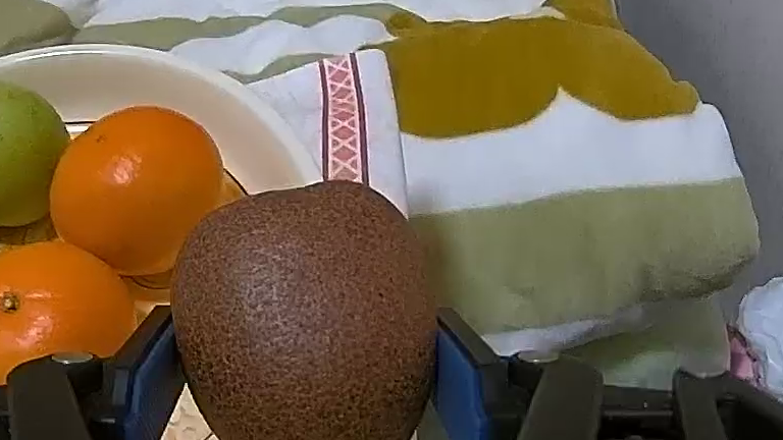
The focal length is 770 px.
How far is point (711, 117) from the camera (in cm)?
42.9
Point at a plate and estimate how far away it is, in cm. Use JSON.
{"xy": [87, 83], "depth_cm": 30.4}
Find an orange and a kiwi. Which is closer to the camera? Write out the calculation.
Orange: at (42, 298), depth ≈ 20.2 cm
Kiwi: at (302, 304), depth ≈ 11.9 cm
Depths: 11.9 < 20.2
Closer: kiwi
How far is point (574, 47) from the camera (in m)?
0.462
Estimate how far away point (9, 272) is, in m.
0.207
